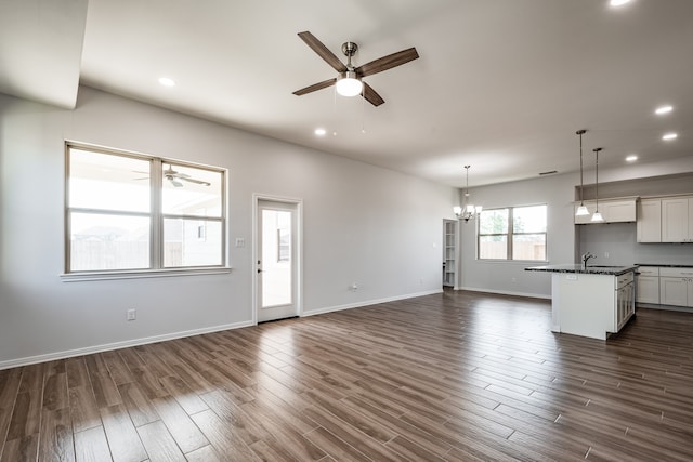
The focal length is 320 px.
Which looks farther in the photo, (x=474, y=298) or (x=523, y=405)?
(x=474, y=298)

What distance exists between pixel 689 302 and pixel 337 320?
6.87 meters

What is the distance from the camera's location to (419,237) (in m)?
8.24

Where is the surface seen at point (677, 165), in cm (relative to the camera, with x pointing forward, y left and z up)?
(633, -664, 133)

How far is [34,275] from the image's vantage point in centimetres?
336

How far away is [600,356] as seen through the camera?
3656 mm

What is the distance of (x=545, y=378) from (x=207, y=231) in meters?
4.52

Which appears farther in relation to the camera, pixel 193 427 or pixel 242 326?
pixel 242 326

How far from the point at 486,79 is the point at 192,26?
2.89 m

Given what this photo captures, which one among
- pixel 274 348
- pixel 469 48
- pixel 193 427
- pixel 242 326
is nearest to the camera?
pixel 193 427

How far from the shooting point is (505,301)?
7.38 m

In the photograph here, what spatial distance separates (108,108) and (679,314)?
10004 mm

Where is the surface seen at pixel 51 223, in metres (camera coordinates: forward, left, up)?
(3.47, 3.25, 0.08)

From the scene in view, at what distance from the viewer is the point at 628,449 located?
1984mm

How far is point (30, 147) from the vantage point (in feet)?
11.1

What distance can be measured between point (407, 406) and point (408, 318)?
10.4 feet

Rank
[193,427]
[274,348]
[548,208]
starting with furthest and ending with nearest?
[548,208], [274,348], [193,427]

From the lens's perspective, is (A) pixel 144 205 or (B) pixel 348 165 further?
(B) pixel 348 165

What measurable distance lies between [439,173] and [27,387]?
7.72 metres

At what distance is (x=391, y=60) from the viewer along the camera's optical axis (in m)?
2.40

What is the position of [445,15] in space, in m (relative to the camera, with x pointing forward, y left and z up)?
(2.46, -0.77, 1.69)

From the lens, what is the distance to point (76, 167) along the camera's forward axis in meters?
3.72

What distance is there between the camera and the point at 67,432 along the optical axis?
2.15m
